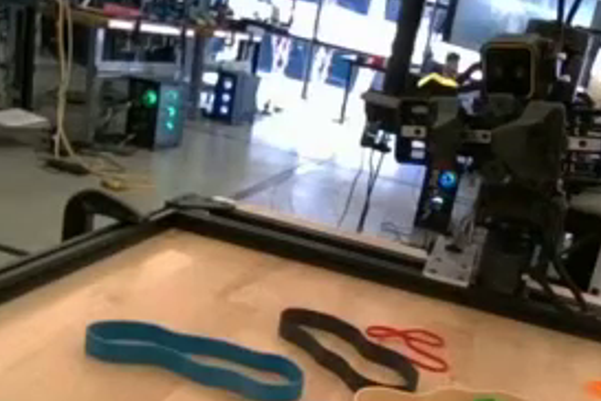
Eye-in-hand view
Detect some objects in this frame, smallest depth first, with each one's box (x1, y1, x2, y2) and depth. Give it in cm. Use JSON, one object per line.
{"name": "black rubber band", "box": [277, 308, 418, 392], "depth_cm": 58.2}
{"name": "red rubber band", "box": [365, 324, 449, 372], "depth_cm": 64.2}
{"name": "black computer tower", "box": [125, 77, 187, 150], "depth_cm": 482.6}
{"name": "black computer tower", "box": [203, 68, 258, 126], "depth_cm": 512.1}

